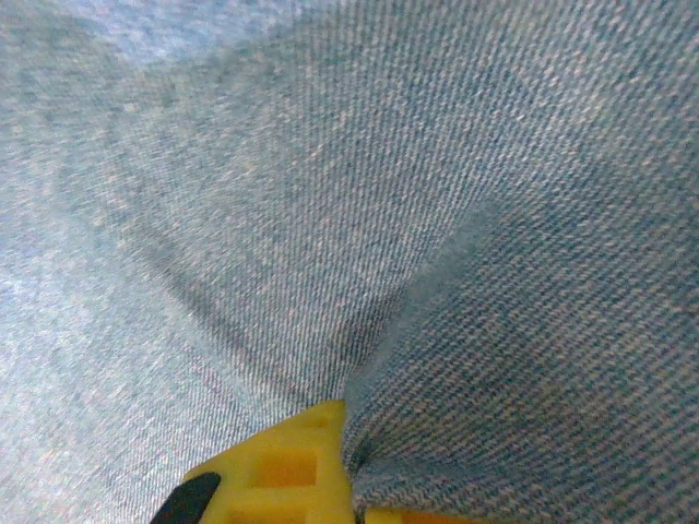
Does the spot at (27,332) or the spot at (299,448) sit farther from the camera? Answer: the spot at (27,332)
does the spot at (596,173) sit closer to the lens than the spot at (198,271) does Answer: yes
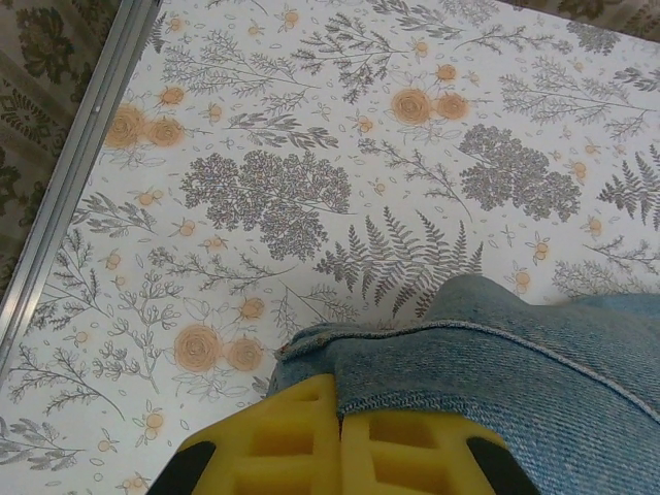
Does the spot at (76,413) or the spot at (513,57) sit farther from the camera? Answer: the spot at (513,57)
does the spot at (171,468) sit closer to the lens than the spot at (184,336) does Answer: yes
